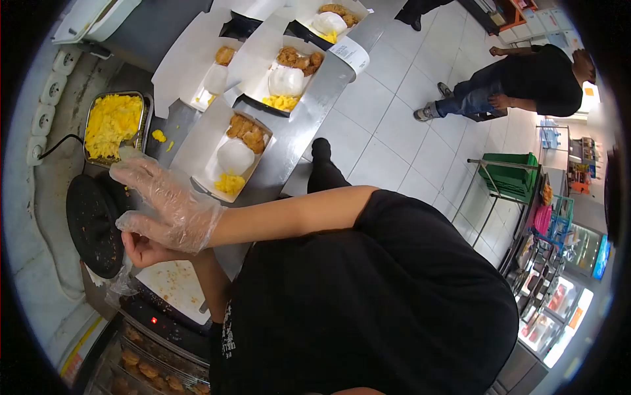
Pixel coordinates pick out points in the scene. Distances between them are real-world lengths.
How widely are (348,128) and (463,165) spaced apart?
49.36 inches

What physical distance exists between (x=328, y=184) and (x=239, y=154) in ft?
1.311

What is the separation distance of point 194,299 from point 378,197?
617 mm

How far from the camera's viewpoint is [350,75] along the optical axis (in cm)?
45.4

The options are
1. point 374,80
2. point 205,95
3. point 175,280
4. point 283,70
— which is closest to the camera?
point 283,70

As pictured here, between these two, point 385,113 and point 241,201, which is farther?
point 385,113

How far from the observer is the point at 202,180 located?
431 millimetres

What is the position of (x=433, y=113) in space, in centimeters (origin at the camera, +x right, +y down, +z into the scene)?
(94.4, -65.6, 128.4)

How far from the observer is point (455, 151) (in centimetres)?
150.9

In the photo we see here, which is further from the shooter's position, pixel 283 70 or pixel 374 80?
pixel 374 80

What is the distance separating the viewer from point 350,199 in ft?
0.861

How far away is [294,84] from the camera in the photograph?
0.402 meters

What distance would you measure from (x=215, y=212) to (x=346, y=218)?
16.5 cm

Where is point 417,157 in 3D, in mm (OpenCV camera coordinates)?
(823, -314, 1434)

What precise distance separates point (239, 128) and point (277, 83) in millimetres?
134

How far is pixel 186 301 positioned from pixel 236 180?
0.453 meters

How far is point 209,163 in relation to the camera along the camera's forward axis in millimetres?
442

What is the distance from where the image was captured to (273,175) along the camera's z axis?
48.3 cm

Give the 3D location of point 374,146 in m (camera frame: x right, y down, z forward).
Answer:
(0.431, -0.354, 1.357)

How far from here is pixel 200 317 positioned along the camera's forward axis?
50.9cm

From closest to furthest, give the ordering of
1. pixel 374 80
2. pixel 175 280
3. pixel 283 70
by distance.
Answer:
pixel 283 70, pixel 175 280, pixel 374 80

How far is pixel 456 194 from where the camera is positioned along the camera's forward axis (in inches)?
62.80
